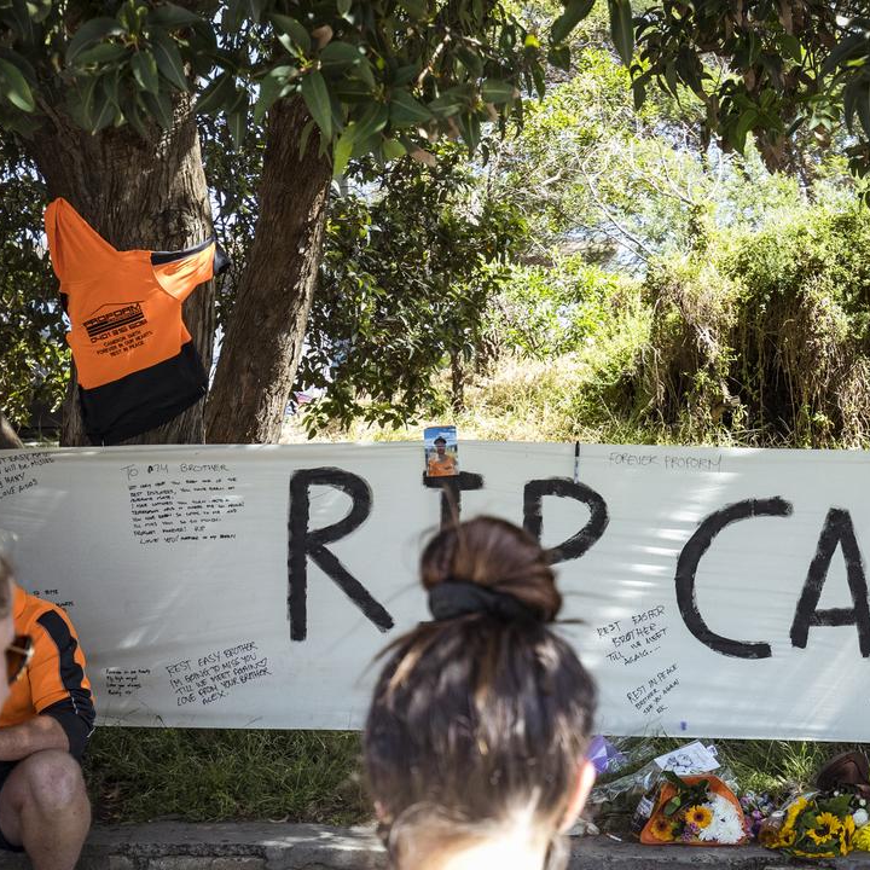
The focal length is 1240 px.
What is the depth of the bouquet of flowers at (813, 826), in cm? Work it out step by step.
Opposite edges: (762, 823), (864, 823)
True span ≈ 36.5 cm
Apparent span = 864 - 762 = 102 px
Distance = focal length × true span / apparent span = 1240 × 36.5 / 102 = 443.7 cm
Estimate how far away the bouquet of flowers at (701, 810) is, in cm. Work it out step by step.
Opposite edges: (638, 834), (751, 834)
True span ≈ 40.9 cm
Apparent span = 751 - 638 = 113 px
Distance = focal length × true span / apparent span = 1240 × 40.9 / 113 = 448.8 cm
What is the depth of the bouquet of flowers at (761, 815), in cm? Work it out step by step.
Opposite edges: (758, 791), (758, 840)
True span ≈ 18.0 cm
Apparent span = 840 - 791 = 49 px
Distance = focal length × true span / apparent span = 1240 × 18.0 / 49 = 455.5 cm
